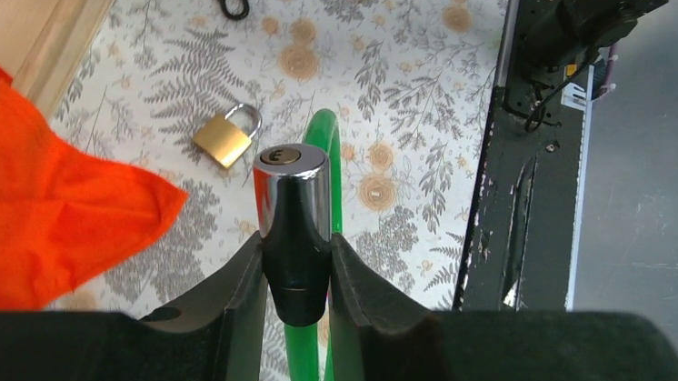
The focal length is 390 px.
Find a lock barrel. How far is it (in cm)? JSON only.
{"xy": [293, 179], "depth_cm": 9.8}
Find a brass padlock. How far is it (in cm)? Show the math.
Location: (221, 137)
Edges: (216, 116), (247, 148)
Size in the image = sqrt((247 - 216)^2 + (148 - 116)^2) = 45 px
Physical size: about 4.6 cm
Distance from the camera = focal length * physical size / size in the image = 390 * 4.6 / 45 = 39.9 cm
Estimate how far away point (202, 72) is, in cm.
42.3
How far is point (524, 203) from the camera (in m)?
0.446
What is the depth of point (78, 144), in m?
0.385
